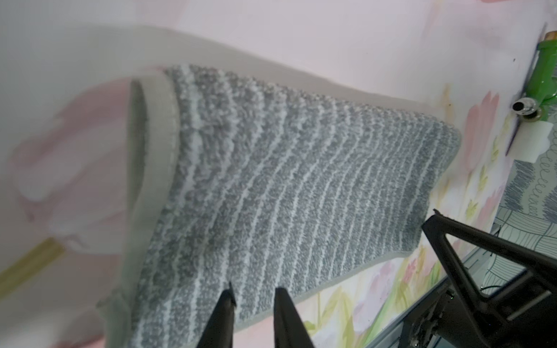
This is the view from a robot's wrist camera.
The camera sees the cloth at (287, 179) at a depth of 12 cm.
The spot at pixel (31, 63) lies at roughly 6 cm from the camera.
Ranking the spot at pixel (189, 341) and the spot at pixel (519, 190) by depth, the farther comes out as the spot at pixel (519, 190).
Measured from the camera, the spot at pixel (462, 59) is 23 cm away.
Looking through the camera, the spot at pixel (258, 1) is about 10 cm away.
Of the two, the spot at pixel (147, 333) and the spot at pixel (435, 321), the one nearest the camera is the spot at pixel (147, 333).
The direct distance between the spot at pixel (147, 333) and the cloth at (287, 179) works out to 9 cm.
